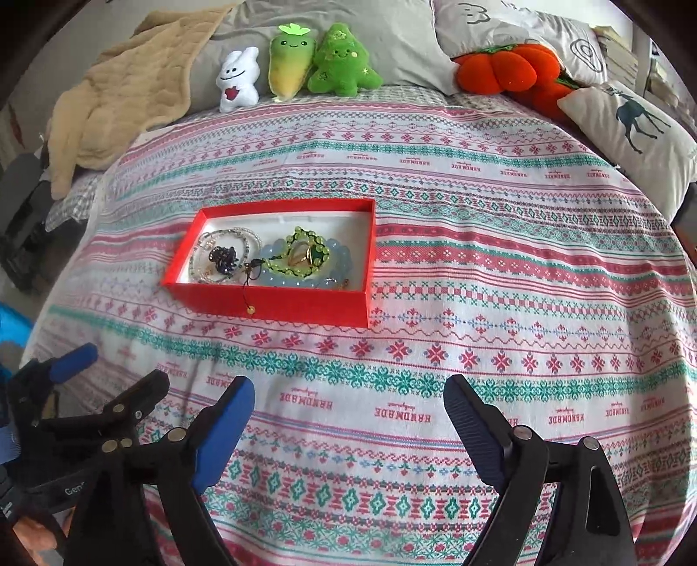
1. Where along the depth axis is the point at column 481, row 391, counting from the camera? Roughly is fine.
18 cm
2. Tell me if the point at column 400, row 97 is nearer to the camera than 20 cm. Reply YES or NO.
NO
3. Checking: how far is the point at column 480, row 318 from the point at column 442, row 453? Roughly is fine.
11 cm
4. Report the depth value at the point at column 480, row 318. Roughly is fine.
21 cm
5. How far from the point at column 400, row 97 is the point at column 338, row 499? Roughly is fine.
68 cm
